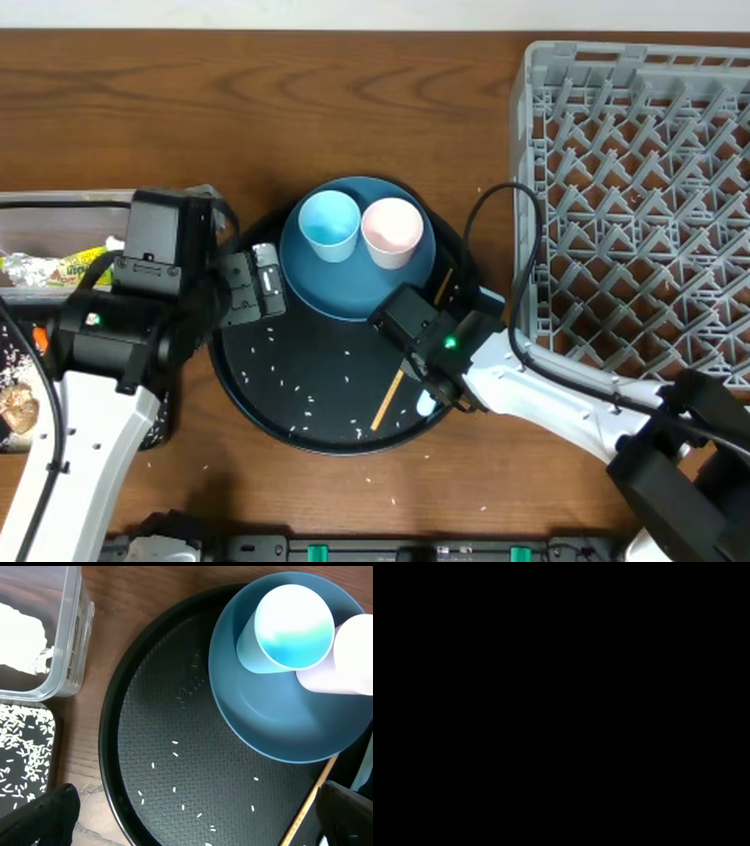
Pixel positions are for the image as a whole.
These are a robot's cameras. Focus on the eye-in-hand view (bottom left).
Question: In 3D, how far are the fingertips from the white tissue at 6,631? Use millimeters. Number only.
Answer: 249

